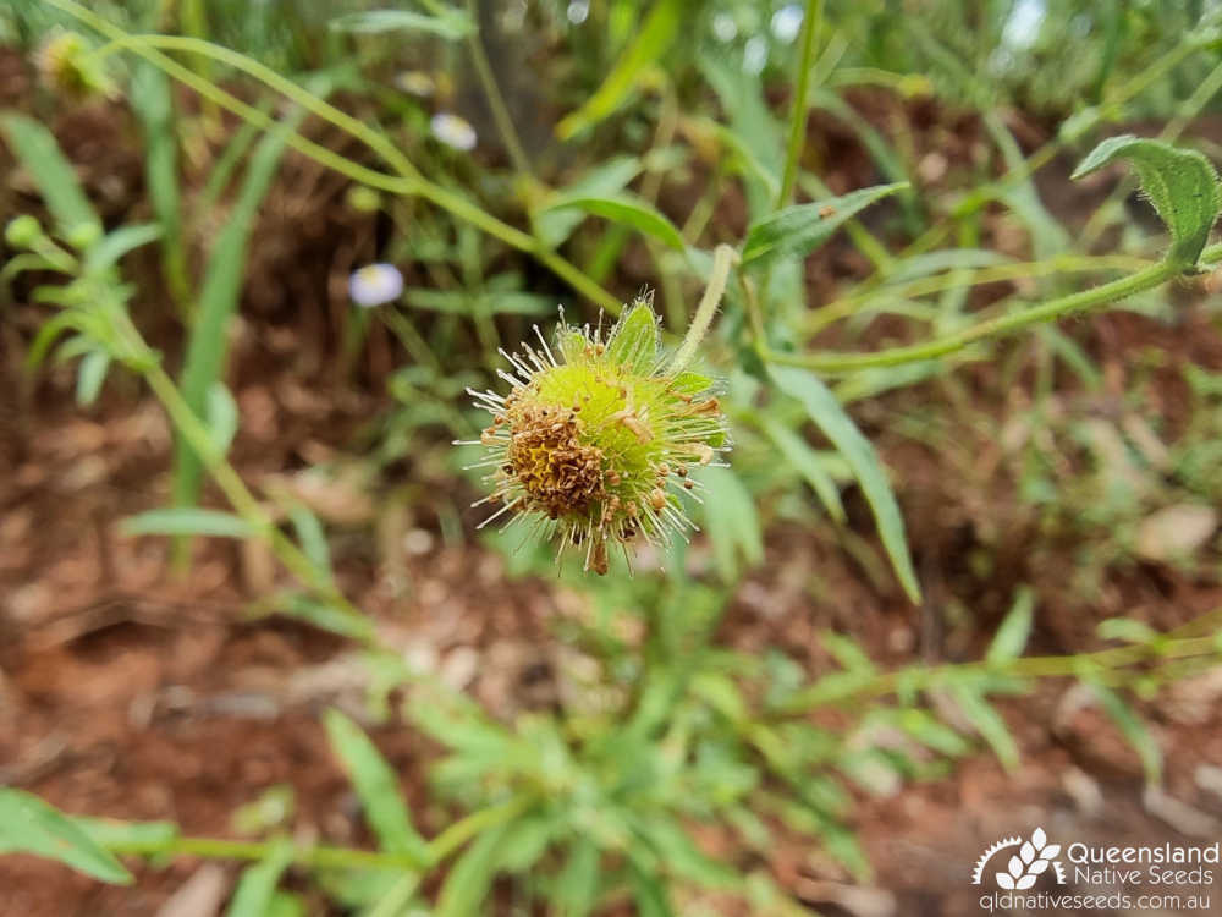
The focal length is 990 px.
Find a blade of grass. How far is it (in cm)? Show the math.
Pixel: (221, 301)
Edge pixels: (174, 499), (291, 114)
Span in the image = √((291 − 174)² + (499 − 114)²) = 402 px
True span ≈ 6.4 cm
Depth = focal length × true span ÷ span in the image = 990 × 6.4 ÷ 402 = 15.8 cm
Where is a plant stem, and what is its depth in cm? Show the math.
Pixel: (330, 852)
Edge pixels: (114, 852), (532, 801)
Span in the image = √((532 − 114)² + (852 − 801)²) = 421 px
True span ≈ 5.1 cm
Depth = focal length × true span ÷ span in the image = 990 × 5.1 ÷ 421 = 12.0 cm
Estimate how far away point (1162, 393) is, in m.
0.220
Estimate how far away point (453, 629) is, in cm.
19.7
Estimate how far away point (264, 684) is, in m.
0.178
